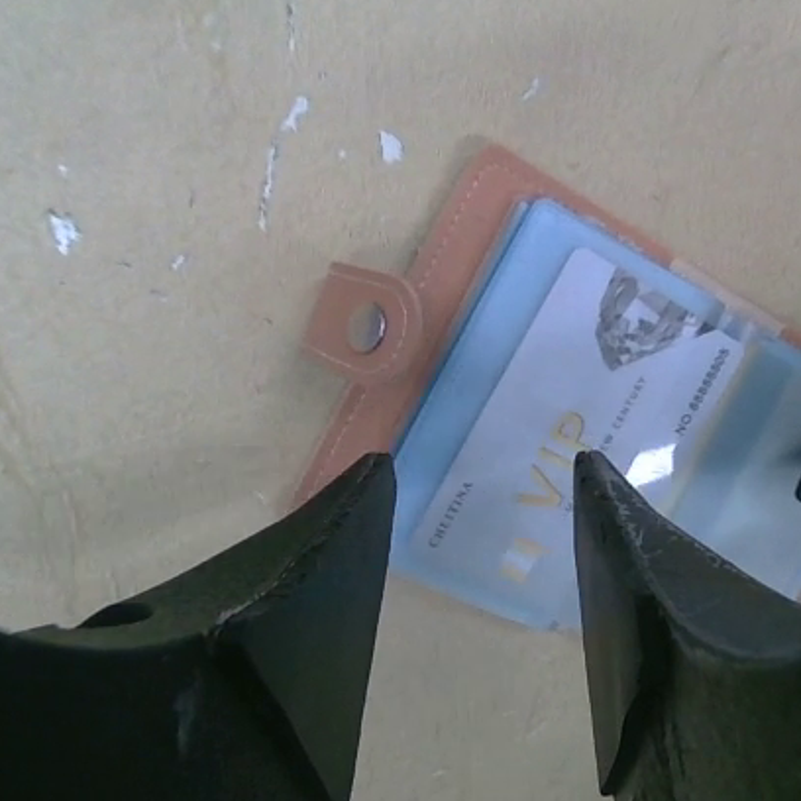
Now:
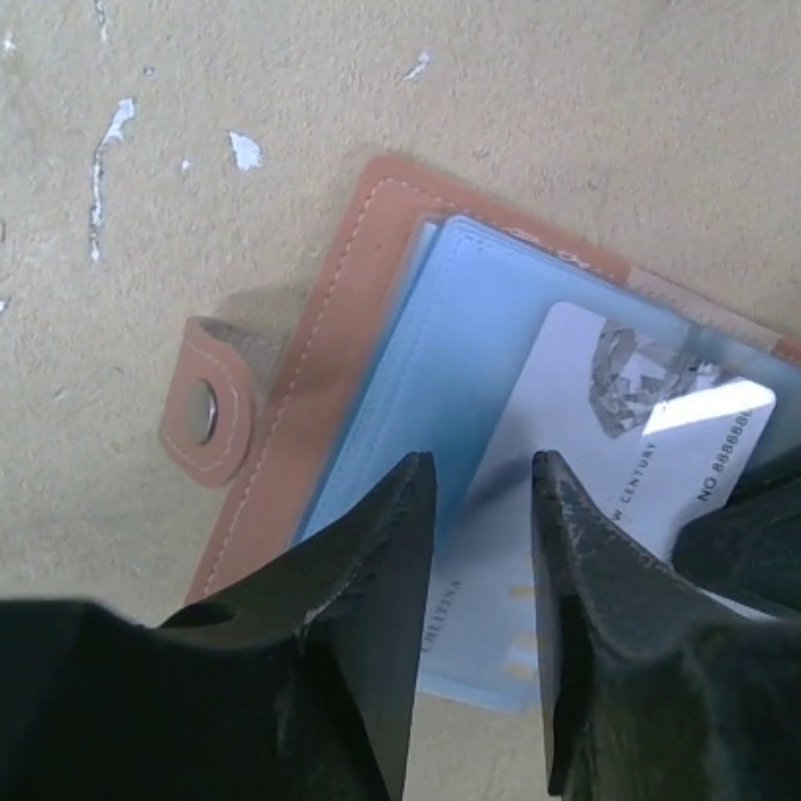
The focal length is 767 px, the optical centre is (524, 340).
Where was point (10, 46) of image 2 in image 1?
[218, 47]
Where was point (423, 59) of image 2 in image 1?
[534, 85]
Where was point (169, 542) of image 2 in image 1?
[292, 474]
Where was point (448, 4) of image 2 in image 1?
[558, 43]
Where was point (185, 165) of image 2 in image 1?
[342, 154]
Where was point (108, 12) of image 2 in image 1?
[297, 26]
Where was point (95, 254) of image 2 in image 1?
[261, 222]
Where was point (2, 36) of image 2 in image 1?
[213, 39]
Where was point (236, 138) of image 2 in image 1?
[384, 135]
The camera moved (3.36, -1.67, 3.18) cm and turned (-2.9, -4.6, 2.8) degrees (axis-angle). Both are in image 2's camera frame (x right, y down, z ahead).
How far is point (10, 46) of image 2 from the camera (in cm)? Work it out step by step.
In image 1: (218, 47)
Lens distortion: small
With the camera's turn undone = (218, 47) rotated by (2.9, 4.6, -2.8) degrees = (267, 25)
Parallax in x = 267 − 10 = 257 px
Pixels from centre = 267 − 524 = -257 px
Depth = (focal length × move right − pixels from centre × move ahead) / parallax = (767 × 3.36 − (-257) × 3.18) / 257 = (2577.12 − (-817.26)) / 257 = 3394.38 / 257 = 13.2 cm
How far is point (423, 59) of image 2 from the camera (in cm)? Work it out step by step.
In image 1: (534, 85)
Lens distortion: small
With the camera's turn undone = (534, 85) rotated by (2.9, 4.6, -2.8) degrees = (583, 38)
Parallax in x = 583 − 423 = 160 px
Pixels from centre = 583 − 524 = 59 px
Depth = (focal length × move right − pixels from centre × move ahead) / parallax = (767 × 3.36 − 59 × 3.18) / 160 = (2577.12 − 187.62) / 160 = 2389.5 / 160 = 14.9 cm
